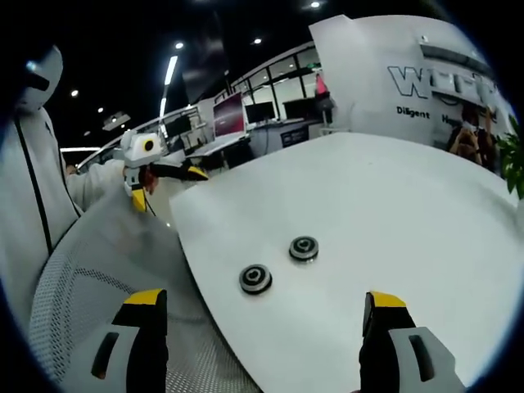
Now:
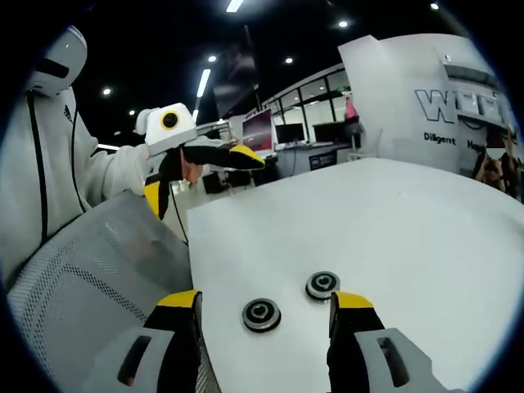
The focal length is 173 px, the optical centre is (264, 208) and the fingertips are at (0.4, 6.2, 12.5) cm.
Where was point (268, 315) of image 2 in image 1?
[261, 278]
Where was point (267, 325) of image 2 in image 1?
[261, 286]
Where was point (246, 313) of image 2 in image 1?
[242, 278]
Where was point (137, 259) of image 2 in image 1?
[132, 251]
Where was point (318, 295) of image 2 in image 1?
[301, 256]
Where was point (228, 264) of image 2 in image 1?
[215, 239]
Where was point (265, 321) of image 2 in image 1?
[259, 283]
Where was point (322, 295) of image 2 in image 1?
[303, 255]
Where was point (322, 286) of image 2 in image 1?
[303, 248]
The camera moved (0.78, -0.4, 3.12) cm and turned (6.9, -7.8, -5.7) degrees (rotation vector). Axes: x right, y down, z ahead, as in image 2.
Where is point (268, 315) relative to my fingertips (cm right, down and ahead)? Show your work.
Match in image 1: (261, 278)
Lens distortion: too large to triangulate
Estimated depth ≈ 15.9 cm
Right of the camera ≈ 0.4 cm
Down from the camera ≈ 11.4 cm
From the fingertips = (right, down, depth) - fingertips = (0.4, 11.4, 15.9) - (0.4, 6.2, 12.5) = (0.0, 5.2, 3.4) cm
Would the fingertips close on that exact spot? no
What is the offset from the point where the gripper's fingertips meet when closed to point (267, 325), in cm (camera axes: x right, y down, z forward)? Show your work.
Match in image 1: (261, 286)
Lens distortion: too large to triangulate
Estimated depth ≈ 14.9 cm
Right of the camera ≈ 0.3 cm
Down from the camera ≈ 12.1 cm
From the fingertips = (right, down, depth) - fingertips = (0.3, 12.1, 14.9) - (0.4, 6.2, 12.5) = (-0.1, 5.9, 2.4) cm
Would the fingertips close on that exact spot? no
